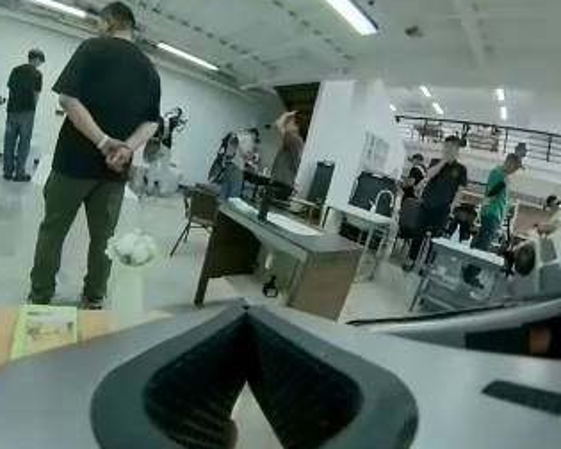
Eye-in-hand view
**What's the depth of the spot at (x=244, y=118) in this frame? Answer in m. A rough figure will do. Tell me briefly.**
Approximately 5.2m.

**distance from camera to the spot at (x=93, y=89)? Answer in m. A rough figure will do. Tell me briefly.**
0.9m from the camera.

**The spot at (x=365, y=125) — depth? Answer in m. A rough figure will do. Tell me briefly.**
Roughly 3.4m.

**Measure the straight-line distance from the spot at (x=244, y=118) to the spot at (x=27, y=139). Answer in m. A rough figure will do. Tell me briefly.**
About 3.9m.

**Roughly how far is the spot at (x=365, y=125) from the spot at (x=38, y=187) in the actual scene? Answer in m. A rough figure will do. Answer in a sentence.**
They're about 3.6m apart.

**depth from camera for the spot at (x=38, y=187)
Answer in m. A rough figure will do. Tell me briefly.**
Depth: 1.3m.

